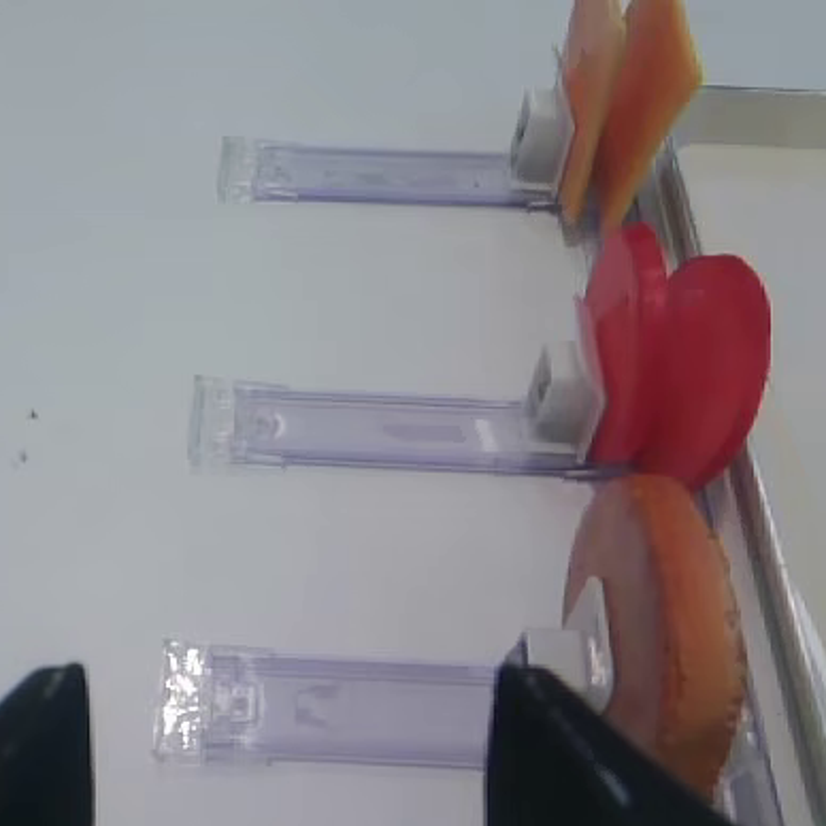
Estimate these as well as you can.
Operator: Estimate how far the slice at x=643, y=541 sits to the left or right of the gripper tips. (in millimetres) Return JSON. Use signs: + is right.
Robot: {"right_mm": 90}
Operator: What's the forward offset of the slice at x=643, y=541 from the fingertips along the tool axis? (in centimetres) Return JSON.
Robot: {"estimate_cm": 13.2}
